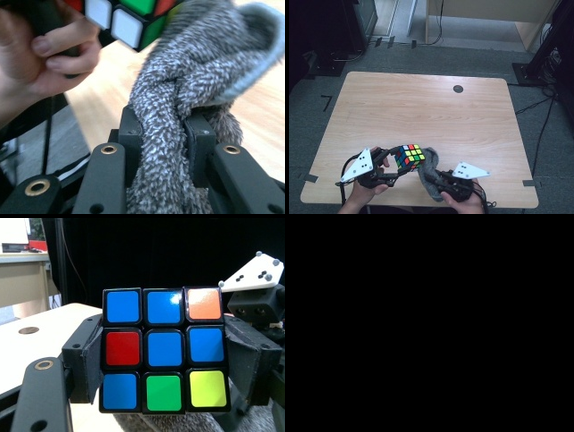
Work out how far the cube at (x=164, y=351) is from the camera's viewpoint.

93 millimeters

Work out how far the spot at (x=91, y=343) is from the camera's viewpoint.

80 millimeters

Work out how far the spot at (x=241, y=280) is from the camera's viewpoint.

188 millimeters

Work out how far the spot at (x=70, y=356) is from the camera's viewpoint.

72 millimeters

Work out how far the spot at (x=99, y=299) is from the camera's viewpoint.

1499 millimeters

